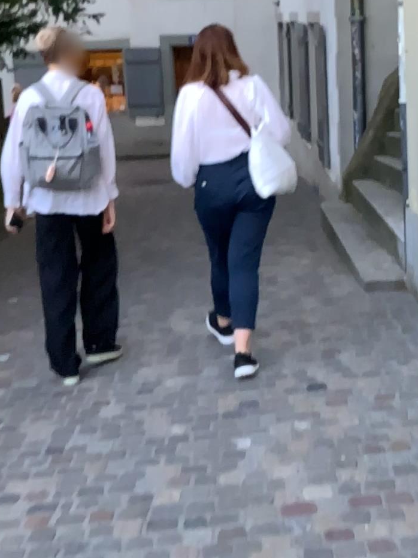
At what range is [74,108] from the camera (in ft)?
14.7

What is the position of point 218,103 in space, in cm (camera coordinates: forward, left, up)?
(448, -4, 82)

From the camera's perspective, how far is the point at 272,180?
4.51 metres

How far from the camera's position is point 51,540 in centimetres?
327

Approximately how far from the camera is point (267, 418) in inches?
161

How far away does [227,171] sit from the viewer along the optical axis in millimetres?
4531

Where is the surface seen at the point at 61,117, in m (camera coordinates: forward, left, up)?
(4.50, 0.69, 0.75)

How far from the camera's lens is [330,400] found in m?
4.22

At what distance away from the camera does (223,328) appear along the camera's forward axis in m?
4.95

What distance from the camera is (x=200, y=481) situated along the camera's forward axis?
3.57 meters

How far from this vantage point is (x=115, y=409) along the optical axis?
4.40 m
